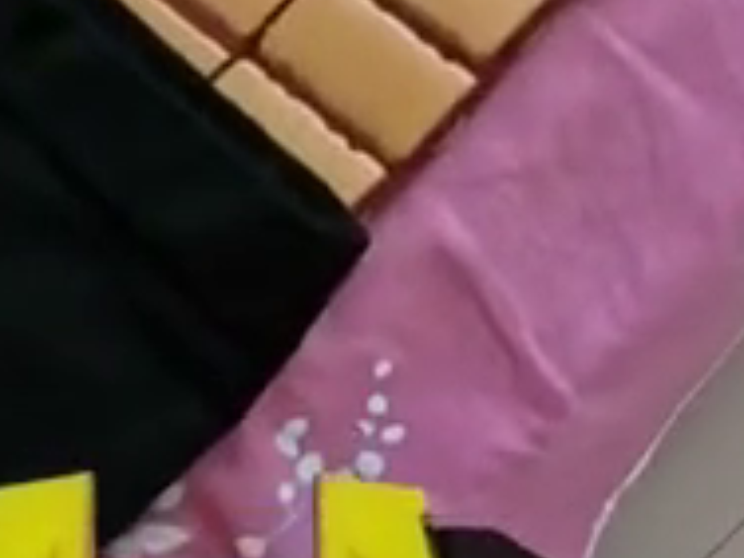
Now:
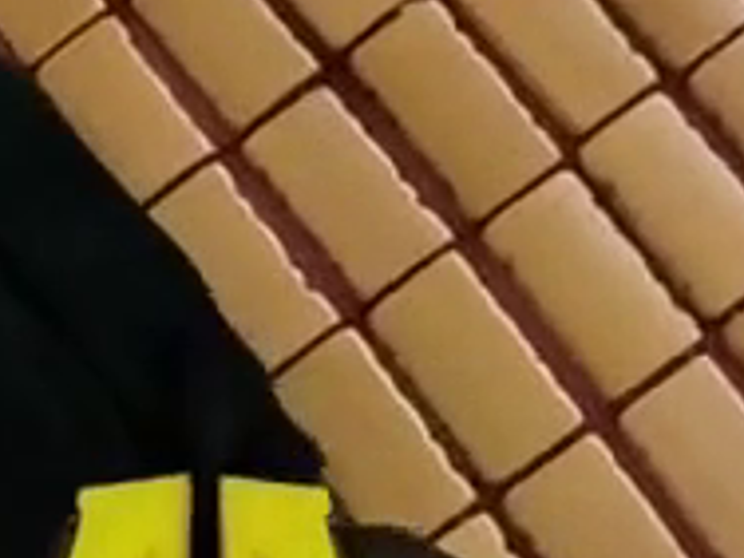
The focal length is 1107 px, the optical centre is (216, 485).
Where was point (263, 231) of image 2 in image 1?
out of view
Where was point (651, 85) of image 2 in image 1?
out of view
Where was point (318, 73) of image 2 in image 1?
out of view
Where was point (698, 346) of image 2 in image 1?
out of view
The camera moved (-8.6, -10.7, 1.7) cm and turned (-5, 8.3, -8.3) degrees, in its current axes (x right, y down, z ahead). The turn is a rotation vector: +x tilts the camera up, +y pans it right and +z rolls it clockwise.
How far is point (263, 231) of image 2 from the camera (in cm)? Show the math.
In image 1: out of view, so can't triangulate
Depth ~ 17.8 cm
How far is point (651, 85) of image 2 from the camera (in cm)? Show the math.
In image 1: out of view, so can't triangulate
Depth ~ 16.3 cm
